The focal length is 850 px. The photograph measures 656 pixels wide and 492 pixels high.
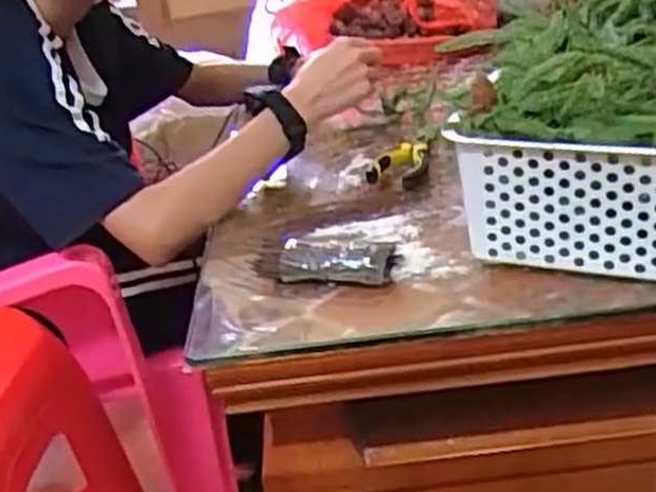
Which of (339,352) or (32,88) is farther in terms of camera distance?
(32,88)

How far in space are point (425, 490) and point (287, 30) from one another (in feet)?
2.86

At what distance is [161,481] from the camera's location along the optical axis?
1.11 m

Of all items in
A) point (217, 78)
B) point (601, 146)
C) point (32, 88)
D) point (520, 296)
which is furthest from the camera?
point (217, 78)

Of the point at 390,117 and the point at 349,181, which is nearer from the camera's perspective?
the point at 349,181

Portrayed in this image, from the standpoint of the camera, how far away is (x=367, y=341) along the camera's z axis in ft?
2.06

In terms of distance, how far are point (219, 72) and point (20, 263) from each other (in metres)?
0.46

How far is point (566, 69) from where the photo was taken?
0.66 m

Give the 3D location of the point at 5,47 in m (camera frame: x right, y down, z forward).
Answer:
(-0.328, -0.203, 0.870)

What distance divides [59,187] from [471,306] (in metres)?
0.44

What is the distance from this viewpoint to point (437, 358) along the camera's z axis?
0.65 m

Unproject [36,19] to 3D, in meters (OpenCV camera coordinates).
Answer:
(-0.305, -0.236, 0.893)

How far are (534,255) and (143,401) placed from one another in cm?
55.8

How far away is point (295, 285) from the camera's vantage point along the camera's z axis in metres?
0.72

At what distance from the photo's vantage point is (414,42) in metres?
1.34

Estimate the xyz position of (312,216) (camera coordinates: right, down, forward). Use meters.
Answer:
(-0.016, -0.029, 0.837)

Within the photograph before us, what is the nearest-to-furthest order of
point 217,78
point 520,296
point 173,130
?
point 520,296, point 217,78, point 173,130

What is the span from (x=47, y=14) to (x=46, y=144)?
0.574ft

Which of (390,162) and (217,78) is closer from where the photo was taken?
(390,162)

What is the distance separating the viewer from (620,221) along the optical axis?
25.02 inches

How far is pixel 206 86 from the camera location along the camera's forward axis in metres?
1.24

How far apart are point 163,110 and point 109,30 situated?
1.00 metres

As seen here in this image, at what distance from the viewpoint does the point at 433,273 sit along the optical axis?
710 millimetres
